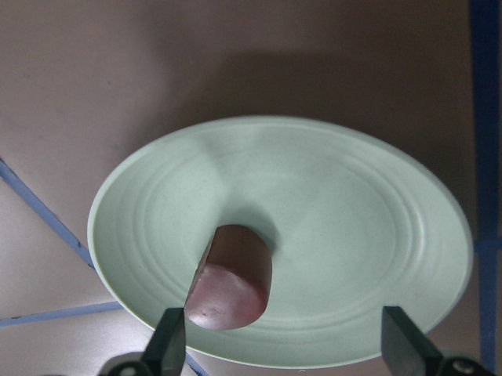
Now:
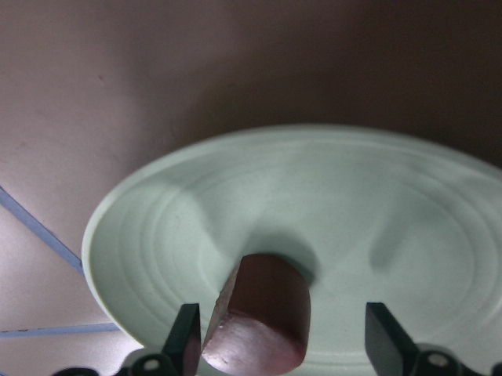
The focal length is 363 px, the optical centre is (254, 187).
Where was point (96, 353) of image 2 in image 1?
[84, 338]
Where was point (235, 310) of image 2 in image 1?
[211, 264]
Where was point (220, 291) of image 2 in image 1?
[198, 262]
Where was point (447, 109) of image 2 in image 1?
[360, 106]
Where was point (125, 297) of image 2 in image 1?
[119, 267]
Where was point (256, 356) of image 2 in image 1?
[228, 305]
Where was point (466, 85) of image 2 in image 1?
[370, 90]
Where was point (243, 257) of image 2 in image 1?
[217, 228]
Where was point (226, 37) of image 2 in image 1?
[203, 55]
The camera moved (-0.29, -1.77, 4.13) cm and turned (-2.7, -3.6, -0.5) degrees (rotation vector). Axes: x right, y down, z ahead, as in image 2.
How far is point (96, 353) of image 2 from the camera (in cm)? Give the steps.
Same point in image 1: (84, 338)
Lens distortion: small
Corrected for the turn = (84, 338) rotated by (2.7, 3.6, 0.5) degrees = (113, 313)
Shift in y = 313 − 353 = -40 px
Pixels from centre = 313 − 187 = 126 px
Depth = (focal length × move down − pixels from centre × move ahead) / shift = (363 × (-1.77) − 126 × 4.13) / (-40) = (-642.51 − 520.38) / (-40) = -1162.89 / (-40) = 29.1 cm
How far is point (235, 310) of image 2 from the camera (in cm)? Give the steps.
Same point in image 1: (211, 264)
Lens distortion: small
Corrected for the turn = (211, 264) rotated by (2.7, 3.6, 0.5) degrees = (234, 246)
Shift in y = 246 − 310 = -64 px
Pixels from centre = 246 − 187 = 59 px
Depth = (focal length × move down − pixels from centre × move ahead) / shift = (363 × (-1.77) − 59 × 4.13) / (-64) = (-642.51 − 243.67) / (-64) = -886.18 / (-64) = 13.8 cm
